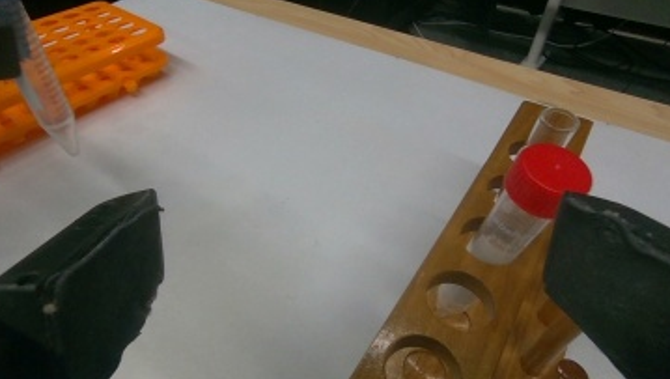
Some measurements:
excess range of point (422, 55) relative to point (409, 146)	5.9 inches
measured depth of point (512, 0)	74.7 inches
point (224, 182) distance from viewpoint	11.7 inches
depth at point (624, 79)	62.6 inches
